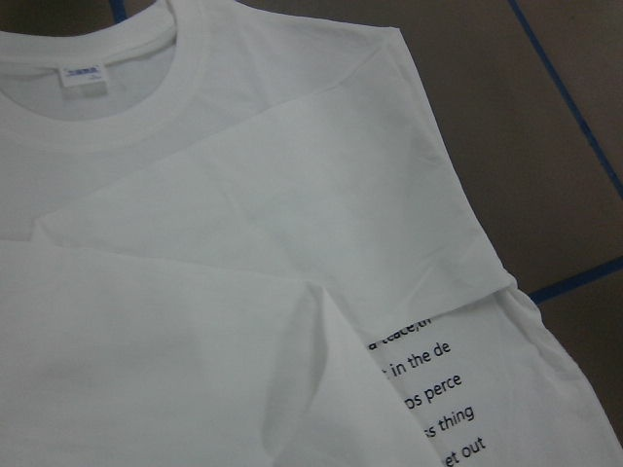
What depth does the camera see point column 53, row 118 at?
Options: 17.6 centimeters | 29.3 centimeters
29.3 centimeters
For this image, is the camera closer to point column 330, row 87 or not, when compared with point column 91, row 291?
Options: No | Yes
No
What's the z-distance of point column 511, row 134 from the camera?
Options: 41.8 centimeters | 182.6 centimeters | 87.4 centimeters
41.8 centimeters
